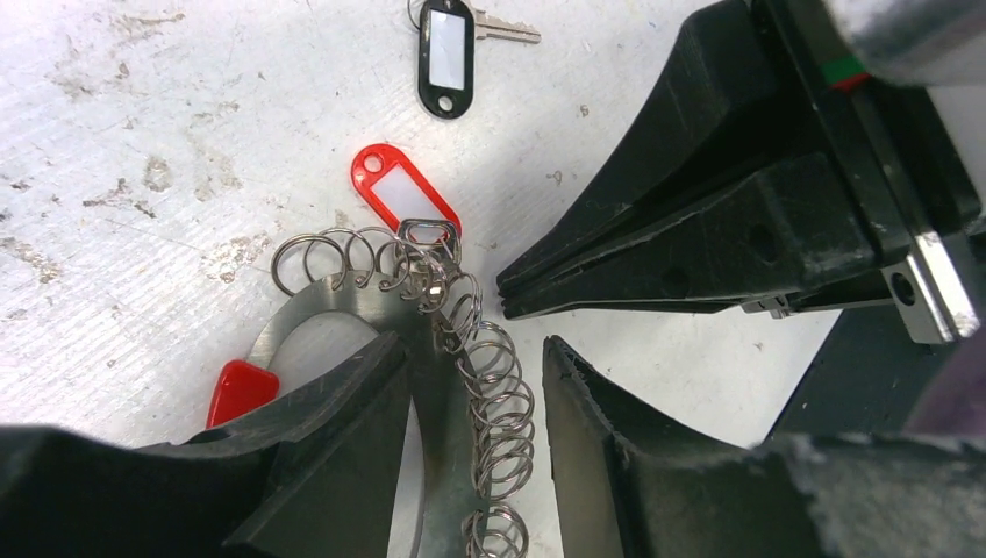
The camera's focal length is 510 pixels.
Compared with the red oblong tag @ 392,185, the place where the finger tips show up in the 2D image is lower.
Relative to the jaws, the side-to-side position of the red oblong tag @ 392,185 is 3 centimetres left.
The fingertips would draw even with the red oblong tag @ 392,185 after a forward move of 6 centimetres.
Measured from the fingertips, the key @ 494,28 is 14 centimetres away.
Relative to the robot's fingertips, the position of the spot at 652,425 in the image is lower.
